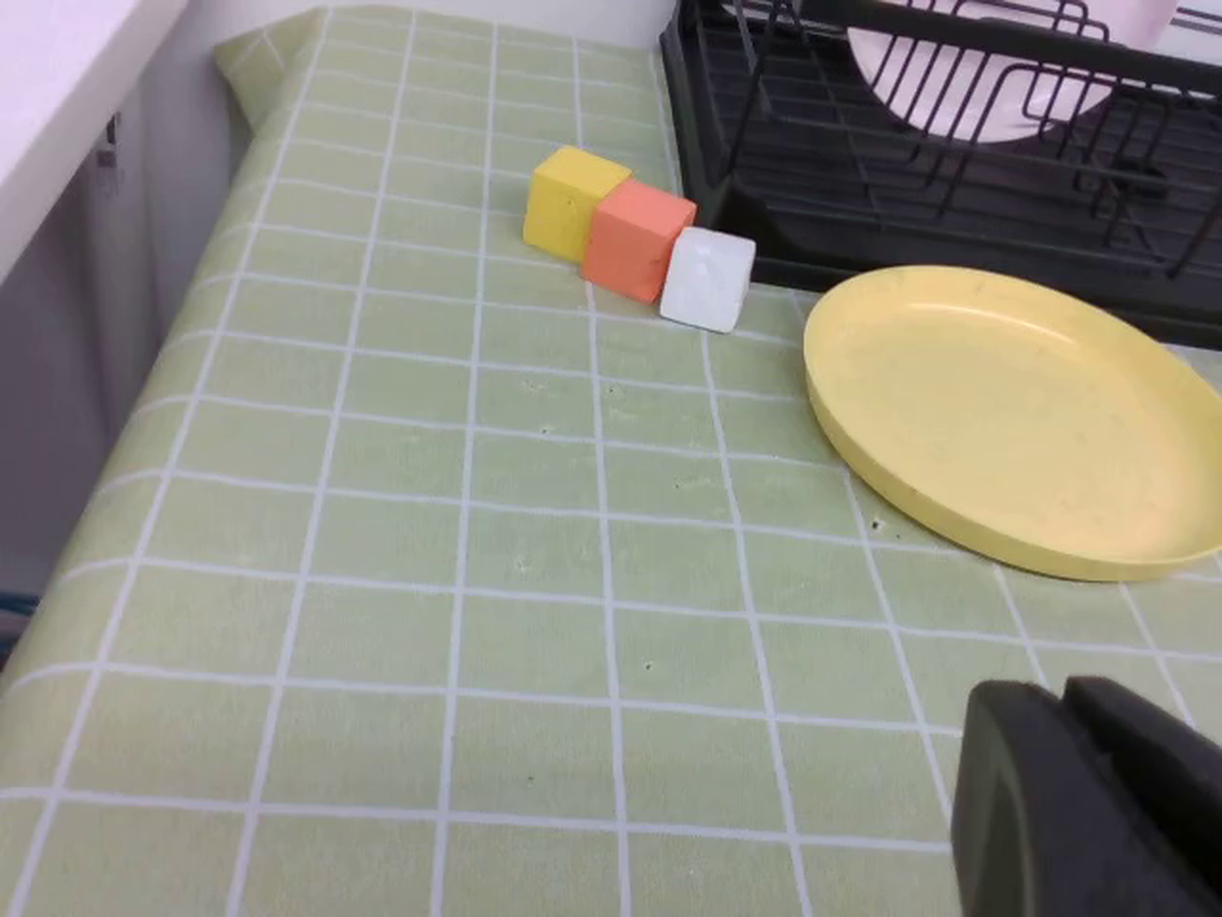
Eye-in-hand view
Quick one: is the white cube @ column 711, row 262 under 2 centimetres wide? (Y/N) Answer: N
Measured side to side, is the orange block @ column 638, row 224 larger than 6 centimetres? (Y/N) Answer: N
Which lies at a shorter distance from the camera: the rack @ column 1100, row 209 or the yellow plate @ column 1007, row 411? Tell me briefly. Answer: The yellow plate is nearer the lens.
